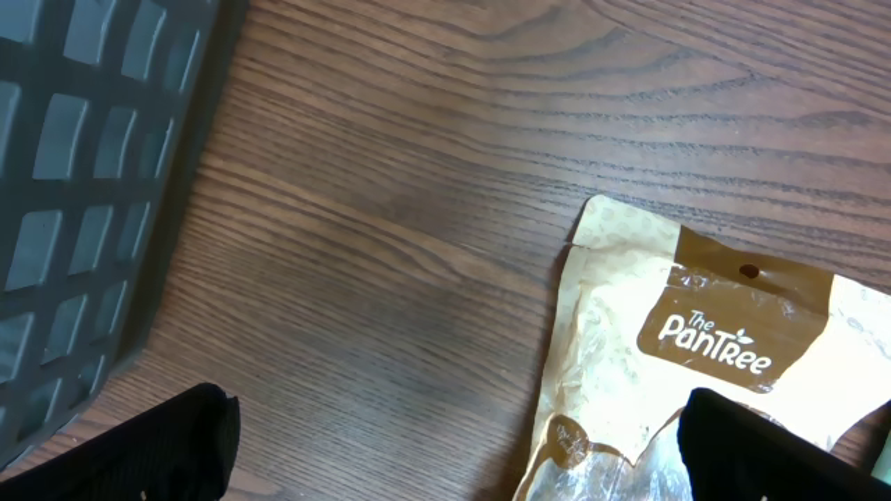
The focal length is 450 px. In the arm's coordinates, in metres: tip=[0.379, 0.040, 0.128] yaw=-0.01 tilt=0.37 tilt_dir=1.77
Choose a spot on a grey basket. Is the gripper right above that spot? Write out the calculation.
Grey basket: at (100, 56)
Spot straight below the gripper: (468, 291)
Gap right in the image ≈ -0.113 m
Gap up in the image ≈ 0.089 m
Image right, in the arm's axes = (cos(yaw), sin(yaw)) = (cos(-0.01), sin(-0.01)) = (1.000, -0.010)
Image up, in the arm's axes = (-sin(yaw), cos(yaw)) = (0.010, 1.000)
Move = gap right × image right + gap up × image up = -0.113 × (1.000, -0.010) + 0.089 × (0.010, 1.000) = (-0.112, 0.090) m
Goal = tip + move = (0.379, 0.040) + (-0.112, 0.090) = (0.267, 0.130) m
Length of the move = √((-0.112)² + 0.090²) = 0.144 m
Lined up (within 0.02 m)? 0.144 ≥ 0.02, so no
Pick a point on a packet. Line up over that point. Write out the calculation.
Packet: at (688, 313)
Spot straight below the gripper: (468, 291)
Gap right in the image ≈ 0.101 m
Gap up in the image ≈ -0.004 m
Image right, in the arm's axes = (cos(yaw), sin(yaw)) = (cos(-0.01), sin(-0.01)) = (1.000, -0.010)
Image up, in the arm's axes = (-sin(yaw), cos(yaw)) = (0.010, 1.000)
Move = gap right × image right + gap up × image up = 0.101 × (1.000, -0.010) + (-0.004) × (0.010, 1.000) = (0.101, -0.005) m
Goal = tip + move = (0.379, 0.040) + (0.101, -0.005) = (0.480, 0.035) m
Length of the move = √(0.101² + (-0.005)²) = 0.101 m
Lined up before moving (within 0.02 m)? 0.101 ≥ 0.02, so no
